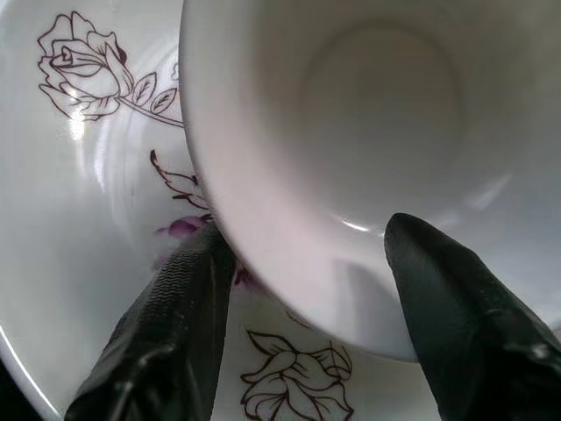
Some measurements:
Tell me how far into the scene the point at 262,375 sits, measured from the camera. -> Somewhere near 4.3 inches.
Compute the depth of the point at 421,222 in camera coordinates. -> The point at 421,222 sits about 3.8 inches away.
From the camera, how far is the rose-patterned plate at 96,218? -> It's roughly 4.5 inches from the lens.
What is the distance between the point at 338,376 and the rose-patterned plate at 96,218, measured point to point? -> Just about 3.7 inches.
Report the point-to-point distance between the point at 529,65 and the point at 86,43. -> Straight line: 5.7 inches.
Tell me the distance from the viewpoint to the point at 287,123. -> The depth is 4.6 inches.
